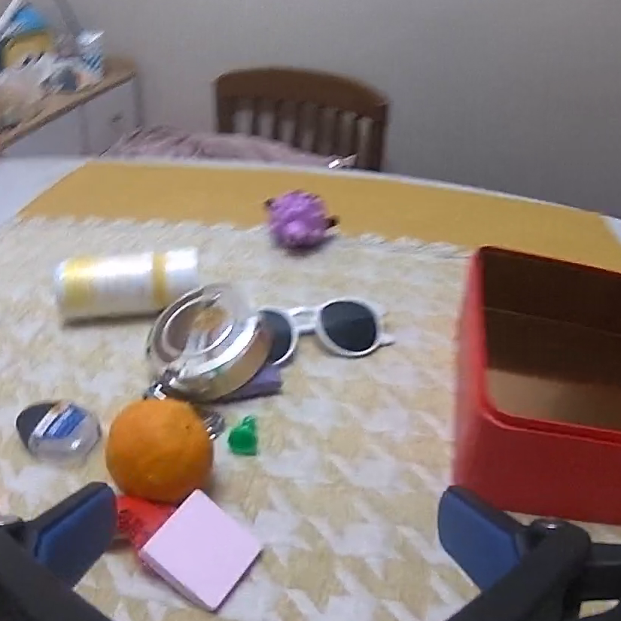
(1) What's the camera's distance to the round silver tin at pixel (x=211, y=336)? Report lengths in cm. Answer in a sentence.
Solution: The round silver tin at pixel (x=211, y=336) has a depth from the camera of 33.3 centimeters.
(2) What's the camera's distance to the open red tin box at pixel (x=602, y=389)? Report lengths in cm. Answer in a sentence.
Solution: The open red tin box at pixel (x=602, y=389) has a depth from the camera of 34.6 centimeters.
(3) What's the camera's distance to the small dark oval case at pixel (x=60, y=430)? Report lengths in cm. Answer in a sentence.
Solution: The small dark oval case at pixel (x=60, y=430) has a depth from the camera of 29.7 centimeters.
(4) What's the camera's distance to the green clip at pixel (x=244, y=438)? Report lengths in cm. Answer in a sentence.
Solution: The green clip at pixel (x=244, y=438) has a depth from the camera of 30.3 centimeters.
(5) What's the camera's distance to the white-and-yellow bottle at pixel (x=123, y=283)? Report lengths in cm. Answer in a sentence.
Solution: The white-and-yellow bottle at pixel (x=123, y=283) has a depth from the camera of 38.5 centimeters.
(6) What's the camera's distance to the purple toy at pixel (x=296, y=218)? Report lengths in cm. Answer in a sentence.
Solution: The purple toy at pixel (x=296, y=218) has a depth from the camera of 47.2 centimeters.
